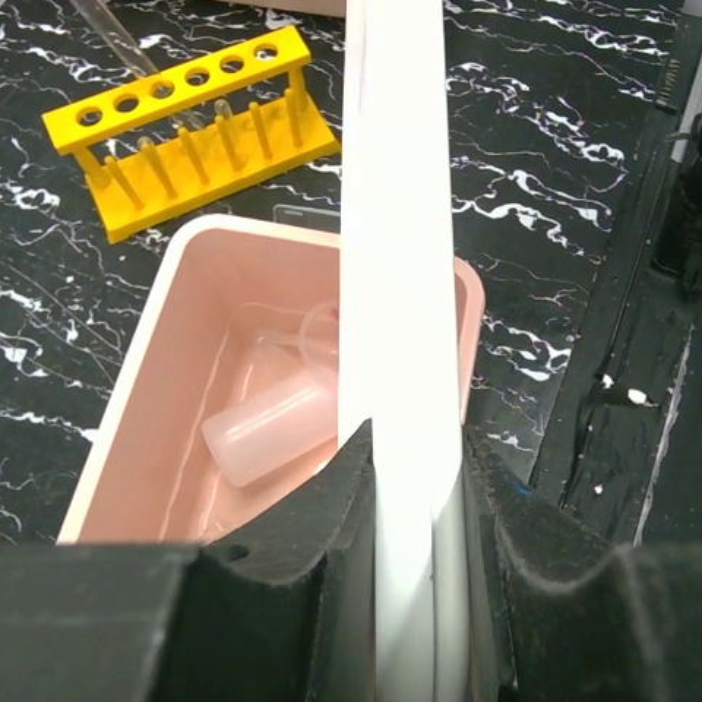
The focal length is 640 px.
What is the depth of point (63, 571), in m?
0.03
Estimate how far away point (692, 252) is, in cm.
59.2
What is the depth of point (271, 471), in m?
0.50
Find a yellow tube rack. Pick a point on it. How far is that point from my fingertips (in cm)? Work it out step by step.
Where the fingertips would meet: pixel (421, 432), depth ≈ 14.9 cm
Yellow tube rack: pixel (186, 171), depth ≈ 59.6 cm
Ahead = object depth - fingertip depth = 59.6 - 14.9 = 44.7 cm
Right of the fingertips ≈ -23.0 cm
Down from the fingertips ≈ -19.3 cm
Total distance = √(ahead² + right² + down²) = √(44.7² + (-23.0)² + (-19.3)²) = 53.8 cm
